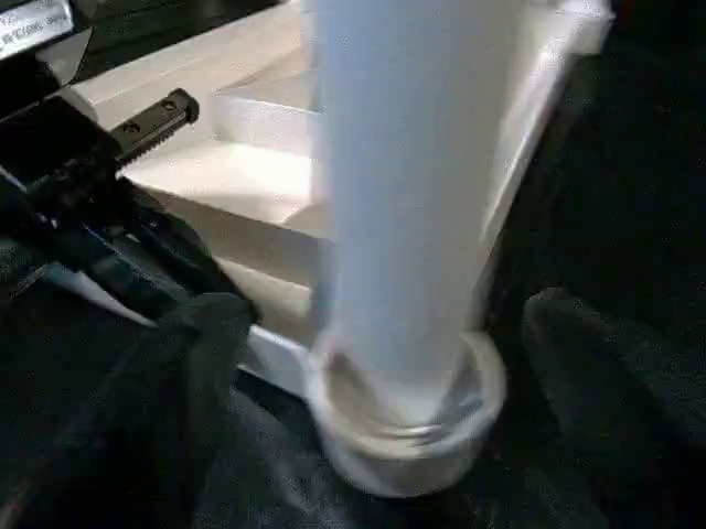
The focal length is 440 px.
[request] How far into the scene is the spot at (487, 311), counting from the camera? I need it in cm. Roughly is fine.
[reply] 22 centimeters
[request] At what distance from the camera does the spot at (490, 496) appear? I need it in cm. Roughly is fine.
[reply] 16 centimeters
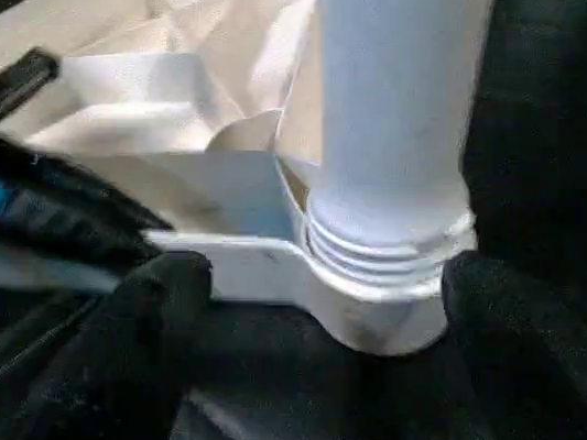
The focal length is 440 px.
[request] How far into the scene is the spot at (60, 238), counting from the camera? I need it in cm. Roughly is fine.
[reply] 17 centimeters
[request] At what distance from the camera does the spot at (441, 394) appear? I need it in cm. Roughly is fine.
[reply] 15 centimeters
